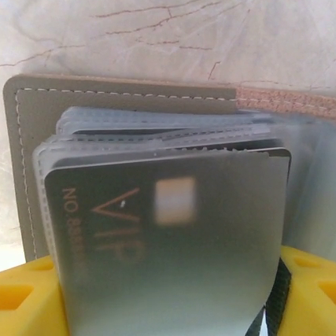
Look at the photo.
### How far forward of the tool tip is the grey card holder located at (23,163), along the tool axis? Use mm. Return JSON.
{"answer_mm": 8}

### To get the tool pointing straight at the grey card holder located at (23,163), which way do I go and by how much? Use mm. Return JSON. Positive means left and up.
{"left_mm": 42, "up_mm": 30}

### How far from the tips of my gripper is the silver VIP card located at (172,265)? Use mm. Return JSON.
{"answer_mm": 27}

